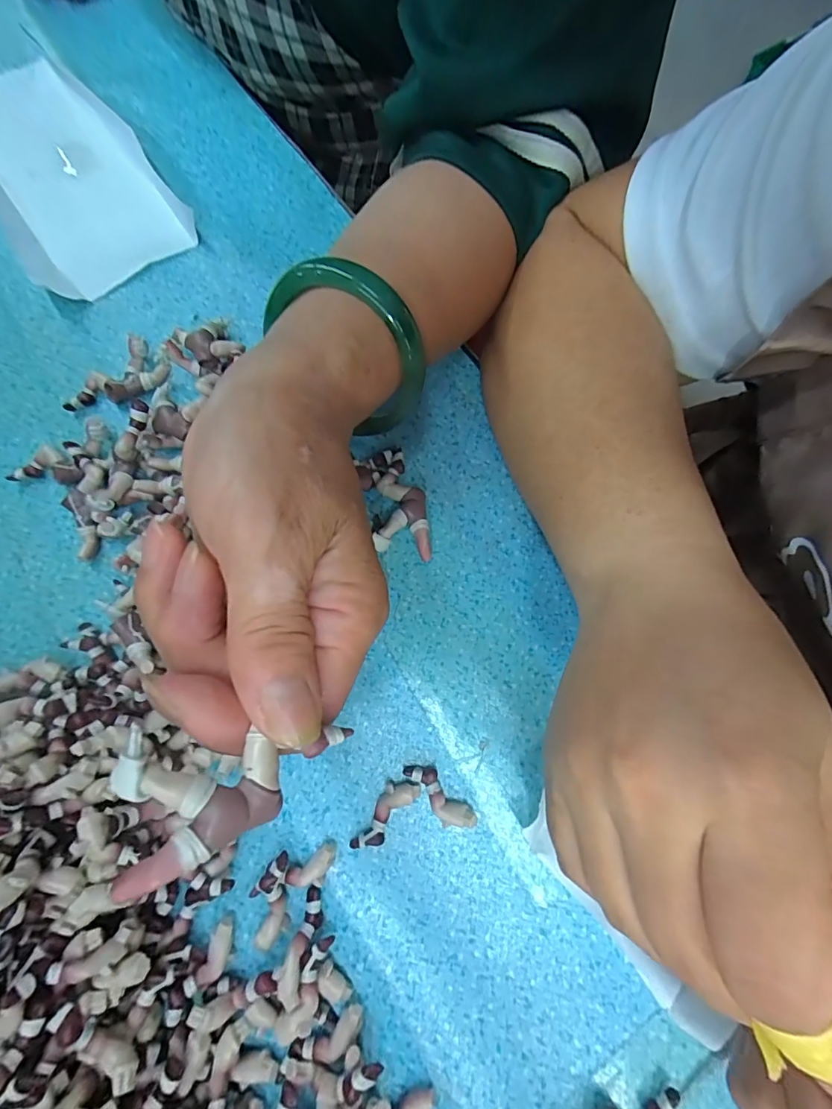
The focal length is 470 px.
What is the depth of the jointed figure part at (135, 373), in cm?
25.9
